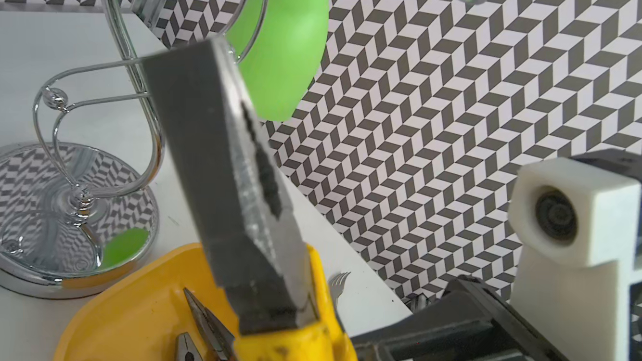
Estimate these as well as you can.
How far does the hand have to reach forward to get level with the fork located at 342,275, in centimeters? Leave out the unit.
30.9
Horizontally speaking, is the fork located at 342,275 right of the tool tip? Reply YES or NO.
YES
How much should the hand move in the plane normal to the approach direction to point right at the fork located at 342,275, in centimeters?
right: 6.0, down: 27.2
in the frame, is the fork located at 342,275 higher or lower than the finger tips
higher
